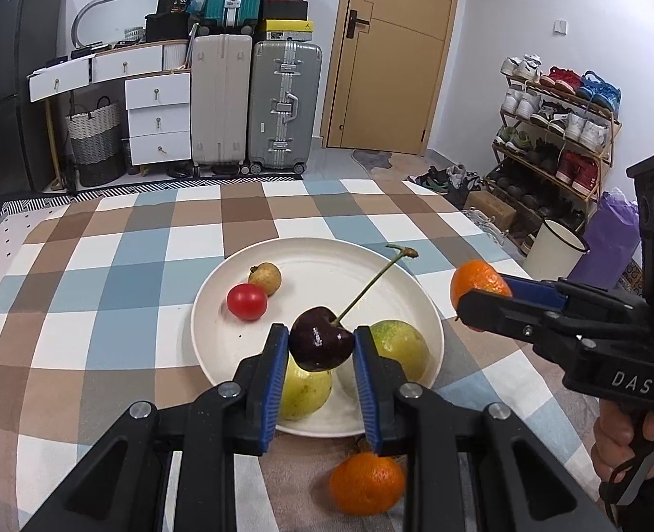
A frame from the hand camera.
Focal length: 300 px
For this photo, is the surface at x=529, y=255 or the surface at x=154, y=384 closer to the camera?
Answer:
the surface at x=154, y=384
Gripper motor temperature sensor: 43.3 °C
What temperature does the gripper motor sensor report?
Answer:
43.3 °C
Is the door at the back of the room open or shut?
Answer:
Shut
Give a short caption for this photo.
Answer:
Robot gripper with fruit on a checked table
distance camera the small brown fruit @ x=267, y=278
No need to be exact.
Answer:
around 28 centimeters
Tell me by how much the small red fruit @ x=247, y=300 is farther from the camera than the dark cherry @ x=321, y=346. No need to be exact.
Answer:
around 15 centimeters
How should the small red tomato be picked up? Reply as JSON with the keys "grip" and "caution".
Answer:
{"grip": "light, even pressure on both sides", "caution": "squeezing too hard could split the skin"}
